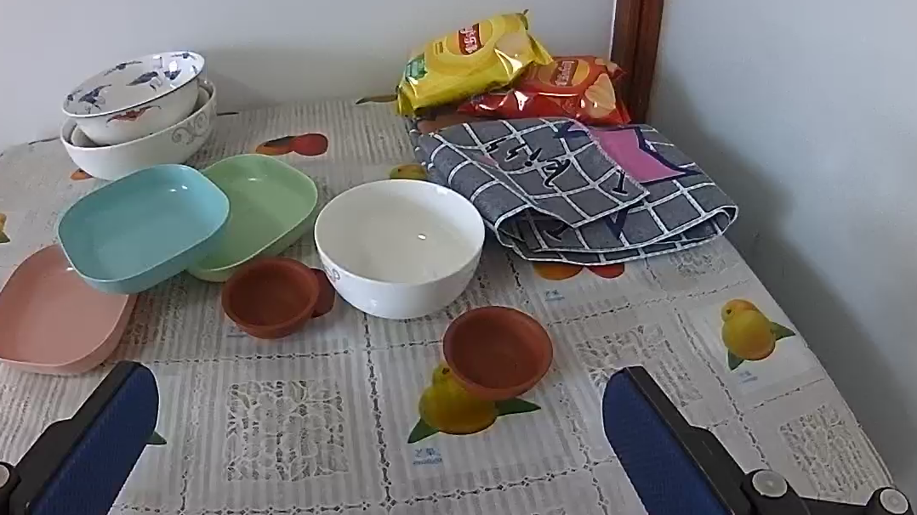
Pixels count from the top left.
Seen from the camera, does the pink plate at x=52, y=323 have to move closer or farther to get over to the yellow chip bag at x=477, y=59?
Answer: Farther.
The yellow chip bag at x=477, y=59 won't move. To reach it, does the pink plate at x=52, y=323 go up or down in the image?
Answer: Up.
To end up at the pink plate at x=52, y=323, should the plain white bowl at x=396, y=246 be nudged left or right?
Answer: Left.
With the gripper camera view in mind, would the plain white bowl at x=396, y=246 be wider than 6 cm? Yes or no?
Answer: Yes.
